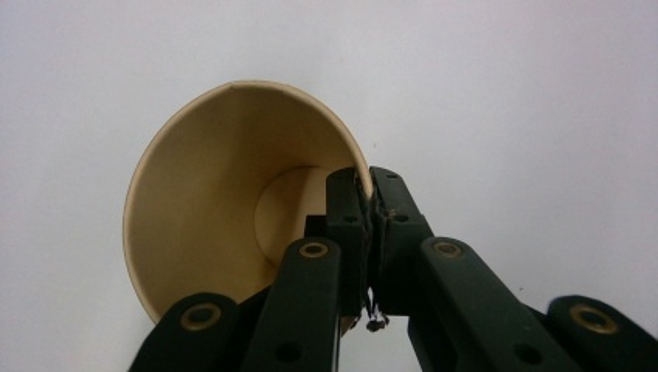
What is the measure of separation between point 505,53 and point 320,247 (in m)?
0.207

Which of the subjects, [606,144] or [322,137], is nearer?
[322,137]

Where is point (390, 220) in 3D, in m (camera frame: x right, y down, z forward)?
(0.014, 0.008, 0.079)

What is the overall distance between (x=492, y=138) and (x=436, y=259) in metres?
0.166

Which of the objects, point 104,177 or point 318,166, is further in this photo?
point 104,177

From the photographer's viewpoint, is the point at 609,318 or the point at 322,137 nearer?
the point at 609,318

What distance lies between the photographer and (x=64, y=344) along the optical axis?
0.693ft

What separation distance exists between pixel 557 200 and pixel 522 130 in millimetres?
47

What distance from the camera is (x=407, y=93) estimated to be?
0.709 ft

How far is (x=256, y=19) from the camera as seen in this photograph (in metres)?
0.234

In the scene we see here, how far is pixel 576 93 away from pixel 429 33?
3.88 inches

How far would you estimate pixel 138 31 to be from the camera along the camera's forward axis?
0.241 meters

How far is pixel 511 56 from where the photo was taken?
214 mm

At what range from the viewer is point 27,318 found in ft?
0.709

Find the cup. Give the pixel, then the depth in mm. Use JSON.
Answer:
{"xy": [225, 192], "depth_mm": 157}

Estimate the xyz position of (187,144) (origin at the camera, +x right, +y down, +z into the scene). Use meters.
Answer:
(-0.046, -0.013, 0.109)

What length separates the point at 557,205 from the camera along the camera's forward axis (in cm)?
19.8

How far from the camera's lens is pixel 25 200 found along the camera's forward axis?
229 millimetres
